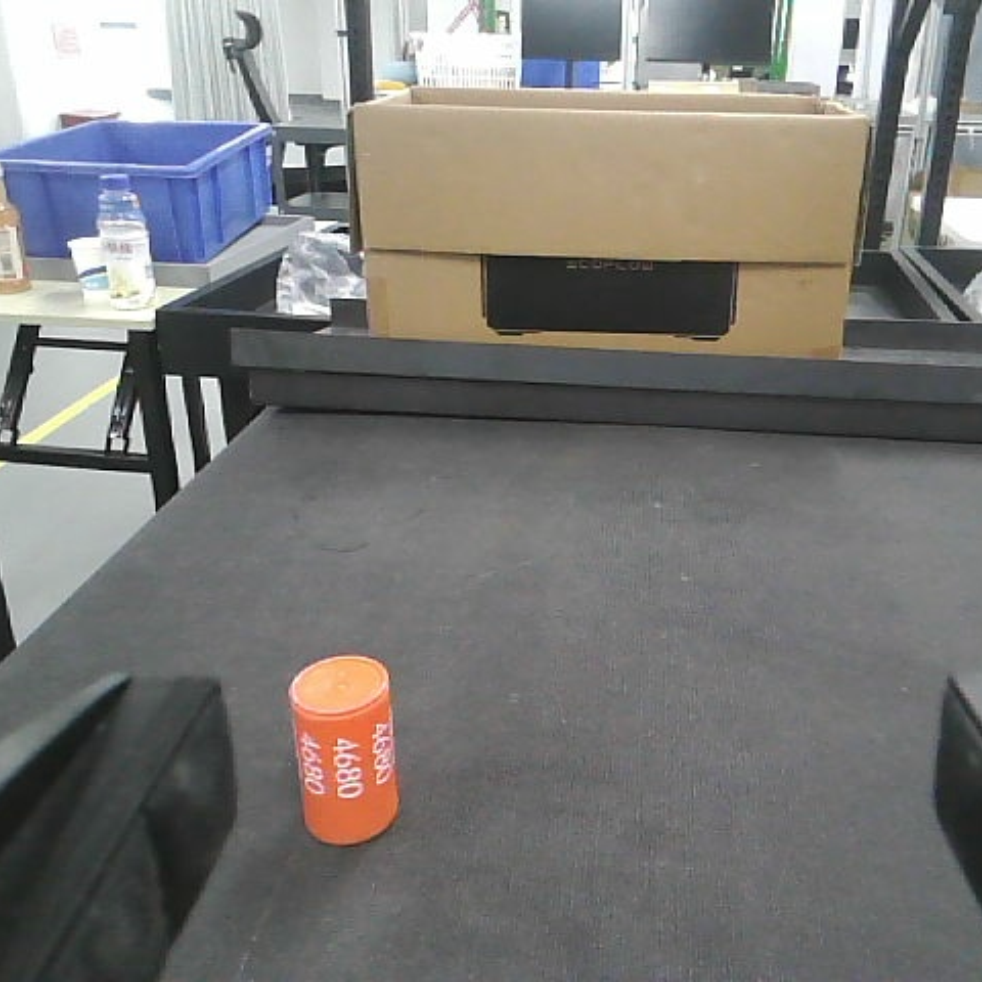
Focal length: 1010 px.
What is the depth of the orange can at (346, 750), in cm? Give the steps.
Physical size ≈ 8.8 cm
Edges: (335, 658), (357, 840)
Size in the image = √((357 - 335)² + (840 - 658)²) = 183 px
Distance = focal length · physical size / size in the image = 1010 · 8.8 / 183 = 48.6 cm
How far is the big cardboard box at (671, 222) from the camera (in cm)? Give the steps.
Physical size ≈ 45.7 cm
Edges: (360, 216), (855, 227)
Size in the image = √((855 - 360)² + (227 - 216)²) = 495 px
Distance = focal length · physical size / size in the image = 1010 · 45.7 / 495 = 93.2 cm
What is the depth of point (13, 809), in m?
0.08
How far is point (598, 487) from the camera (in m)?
0.87
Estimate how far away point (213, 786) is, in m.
0.10
